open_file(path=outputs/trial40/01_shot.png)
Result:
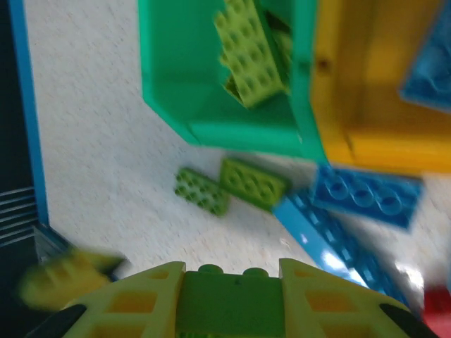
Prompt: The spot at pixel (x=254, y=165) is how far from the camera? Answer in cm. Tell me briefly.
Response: Estimated at 24.7 centimetres.

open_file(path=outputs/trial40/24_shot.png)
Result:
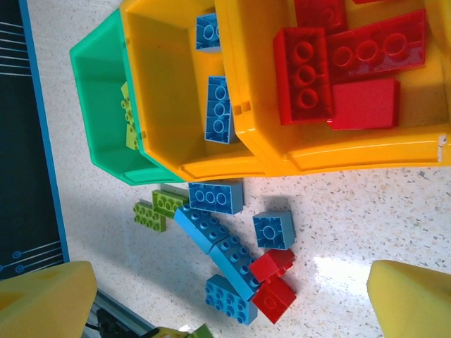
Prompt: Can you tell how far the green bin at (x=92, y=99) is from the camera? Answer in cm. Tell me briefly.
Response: About 34.2 centimetres from the camera.

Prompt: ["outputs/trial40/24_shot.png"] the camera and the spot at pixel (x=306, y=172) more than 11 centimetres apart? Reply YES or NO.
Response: YES

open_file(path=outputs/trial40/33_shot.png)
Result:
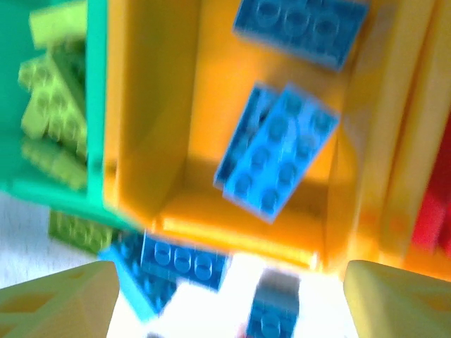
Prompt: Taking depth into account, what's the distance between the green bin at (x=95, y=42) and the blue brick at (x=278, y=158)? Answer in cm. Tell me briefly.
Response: About 9.9 centimetres apart.

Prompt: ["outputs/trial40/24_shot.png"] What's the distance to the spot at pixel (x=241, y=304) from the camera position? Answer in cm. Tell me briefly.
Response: About 30.0 centimetres.

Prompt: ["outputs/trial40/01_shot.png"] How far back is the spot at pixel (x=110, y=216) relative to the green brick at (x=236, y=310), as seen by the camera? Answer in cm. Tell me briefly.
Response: By about 32.8 centimetres.

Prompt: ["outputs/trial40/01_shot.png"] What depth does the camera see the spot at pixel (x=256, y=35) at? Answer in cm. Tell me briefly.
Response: Depth: 16.7 centimetres.

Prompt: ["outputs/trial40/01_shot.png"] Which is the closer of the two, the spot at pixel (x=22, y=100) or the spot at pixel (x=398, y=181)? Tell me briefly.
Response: The nearer one is the spot at pixel (x=398, y=181).

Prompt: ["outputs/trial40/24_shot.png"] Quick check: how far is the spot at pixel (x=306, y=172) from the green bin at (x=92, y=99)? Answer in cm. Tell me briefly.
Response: Straight line: 27.9 centimetres.

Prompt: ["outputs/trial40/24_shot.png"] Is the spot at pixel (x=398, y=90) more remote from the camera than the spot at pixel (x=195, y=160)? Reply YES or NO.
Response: NO

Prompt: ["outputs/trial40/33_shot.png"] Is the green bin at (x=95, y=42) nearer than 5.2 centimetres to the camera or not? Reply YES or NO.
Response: NO

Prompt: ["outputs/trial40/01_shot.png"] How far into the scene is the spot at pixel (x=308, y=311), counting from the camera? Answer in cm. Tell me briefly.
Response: The depth is 6.1 centimetres.

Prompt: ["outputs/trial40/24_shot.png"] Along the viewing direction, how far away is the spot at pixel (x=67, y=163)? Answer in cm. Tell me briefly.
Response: I'd say 59.5 centimetres.

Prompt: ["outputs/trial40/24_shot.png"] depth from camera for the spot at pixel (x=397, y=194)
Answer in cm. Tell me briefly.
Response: I'd estimate 20.8 centimetres.

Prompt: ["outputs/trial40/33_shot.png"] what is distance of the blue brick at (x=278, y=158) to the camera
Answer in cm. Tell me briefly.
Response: I'd say 14.0 centimetres.

